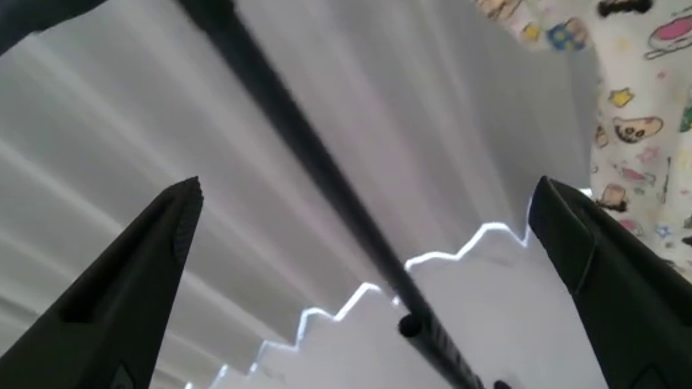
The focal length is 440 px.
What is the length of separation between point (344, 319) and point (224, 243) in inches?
18.40

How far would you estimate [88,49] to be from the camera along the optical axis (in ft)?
2.35

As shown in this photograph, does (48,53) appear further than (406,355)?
No

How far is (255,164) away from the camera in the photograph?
3.110ft

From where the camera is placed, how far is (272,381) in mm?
1291

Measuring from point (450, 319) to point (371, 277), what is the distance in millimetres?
246

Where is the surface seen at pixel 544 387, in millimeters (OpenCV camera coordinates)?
(446, 434, 967)

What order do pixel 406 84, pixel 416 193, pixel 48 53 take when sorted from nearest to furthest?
pixel 48 53 → pixel 406 84 → pixel 416 193

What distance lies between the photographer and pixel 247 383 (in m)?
1.32

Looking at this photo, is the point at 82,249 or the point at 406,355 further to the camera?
the point at 406,355

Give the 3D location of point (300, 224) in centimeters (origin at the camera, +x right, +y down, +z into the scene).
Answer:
(-11.6, 7.8, 110.3)

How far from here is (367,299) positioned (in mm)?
1323

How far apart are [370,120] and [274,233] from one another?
37.6 centimetres

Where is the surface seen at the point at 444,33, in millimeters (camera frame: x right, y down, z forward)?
(194, -316, 860)

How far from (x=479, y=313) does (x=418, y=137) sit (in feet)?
1.64

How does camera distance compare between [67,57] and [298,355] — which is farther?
[298,355]

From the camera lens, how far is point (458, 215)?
3.988 feet

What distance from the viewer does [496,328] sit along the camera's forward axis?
3.607 ft

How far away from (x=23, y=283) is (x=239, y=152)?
1.920 feet

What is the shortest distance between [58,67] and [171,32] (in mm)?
202

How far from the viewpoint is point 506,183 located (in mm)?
1149

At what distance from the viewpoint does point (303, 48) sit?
82.4cm

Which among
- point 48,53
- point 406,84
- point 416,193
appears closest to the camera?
point 48,53
